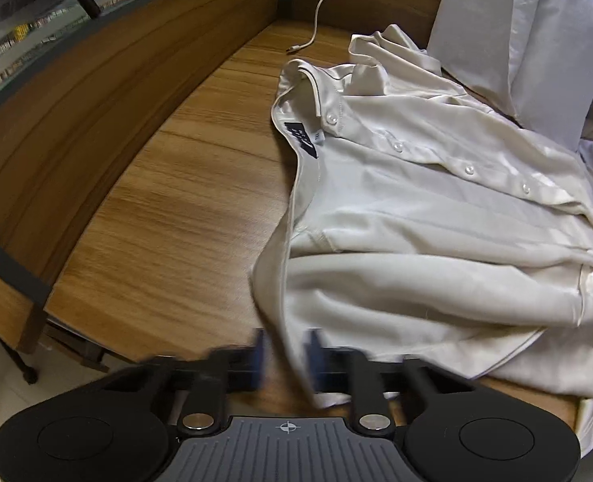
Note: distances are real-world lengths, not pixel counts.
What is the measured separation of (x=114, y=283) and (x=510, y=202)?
0.372 meters

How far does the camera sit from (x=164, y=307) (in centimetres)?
17.6

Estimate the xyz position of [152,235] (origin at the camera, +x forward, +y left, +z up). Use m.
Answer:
(0.201, 0.104, 0.005)

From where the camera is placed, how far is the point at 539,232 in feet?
0.727

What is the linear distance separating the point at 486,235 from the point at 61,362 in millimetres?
1127

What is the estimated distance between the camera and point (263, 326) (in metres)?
0.176

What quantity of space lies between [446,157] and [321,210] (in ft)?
0.546

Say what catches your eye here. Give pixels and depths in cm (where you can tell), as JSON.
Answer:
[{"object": "white cable", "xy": [315, 27]}, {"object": "cream shirt", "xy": [432, 208], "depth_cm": 22.9}]

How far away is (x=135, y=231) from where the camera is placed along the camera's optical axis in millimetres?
200

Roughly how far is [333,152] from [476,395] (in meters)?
0.226

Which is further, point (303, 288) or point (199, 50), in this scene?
point (199, 50)

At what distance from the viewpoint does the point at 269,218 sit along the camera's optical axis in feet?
0.721

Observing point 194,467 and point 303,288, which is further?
point 303,288

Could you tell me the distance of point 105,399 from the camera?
0.057 meters

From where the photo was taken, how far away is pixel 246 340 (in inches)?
6.76

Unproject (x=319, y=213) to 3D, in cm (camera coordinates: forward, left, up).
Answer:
(20.7, -1.6, 1.9)

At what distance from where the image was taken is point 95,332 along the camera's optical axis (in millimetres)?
159

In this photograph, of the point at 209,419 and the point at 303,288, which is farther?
the point at 303,288
